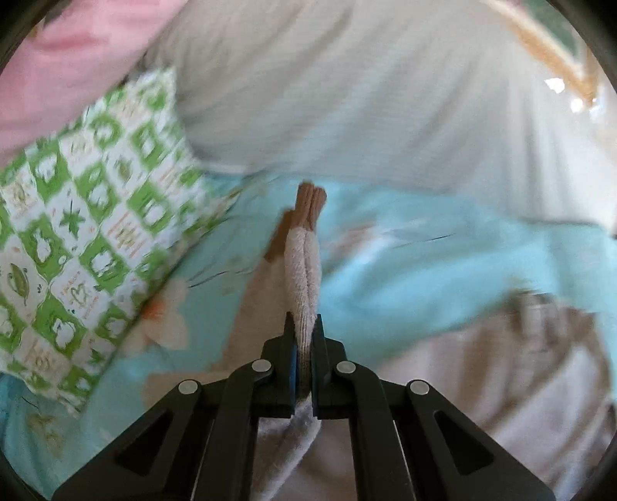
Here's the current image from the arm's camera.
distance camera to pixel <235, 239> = 25.5 centimetres
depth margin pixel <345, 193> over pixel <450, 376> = 15.7 centimetres
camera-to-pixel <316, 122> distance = 26.8 centimetres
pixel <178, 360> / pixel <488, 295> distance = 32.7 centimetres
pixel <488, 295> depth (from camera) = 20.9 centimetres
